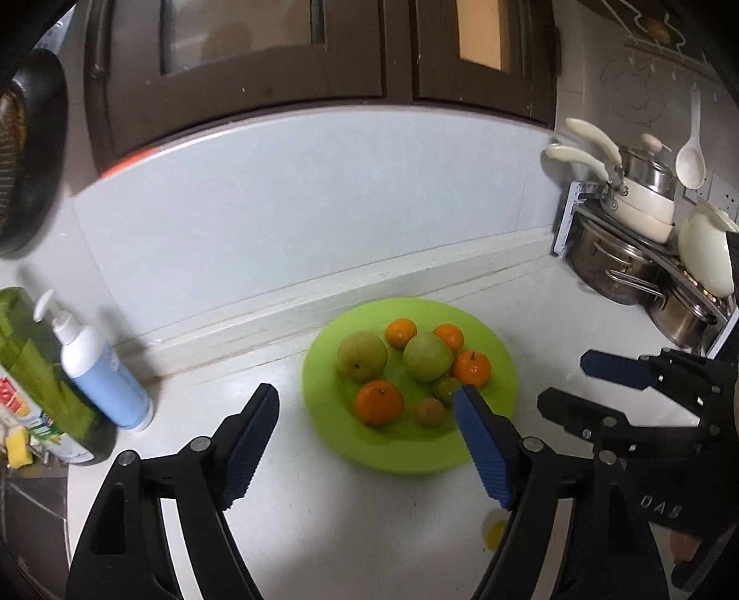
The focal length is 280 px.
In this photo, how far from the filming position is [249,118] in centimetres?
23.5

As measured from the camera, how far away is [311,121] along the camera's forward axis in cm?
22.2

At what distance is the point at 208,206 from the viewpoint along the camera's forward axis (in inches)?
9.04

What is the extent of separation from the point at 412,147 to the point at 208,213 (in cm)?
22.9

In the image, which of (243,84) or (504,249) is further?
(504,249)

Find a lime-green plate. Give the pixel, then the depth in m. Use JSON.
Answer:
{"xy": [370, 450], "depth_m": 0.219}

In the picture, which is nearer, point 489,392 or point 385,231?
point 489,392

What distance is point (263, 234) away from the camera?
0.895 ft

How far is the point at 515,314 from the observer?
14.37 inches

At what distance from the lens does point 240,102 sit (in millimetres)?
226

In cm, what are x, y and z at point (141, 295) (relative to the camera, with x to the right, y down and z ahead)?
(-25.0, -2.0, 24.2)

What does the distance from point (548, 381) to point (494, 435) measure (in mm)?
270

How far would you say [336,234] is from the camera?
1.017 feet

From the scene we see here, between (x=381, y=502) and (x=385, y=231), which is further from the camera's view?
(x=385, y=231)

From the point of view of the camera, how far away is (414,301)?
0.360 metres

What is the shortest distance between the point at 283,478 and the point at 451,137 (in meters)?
0.408

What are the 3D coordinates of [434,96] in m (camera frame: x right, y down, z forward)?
(0.094, -0.301, 0.300)

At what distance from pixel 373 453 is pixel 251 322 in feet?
0.659
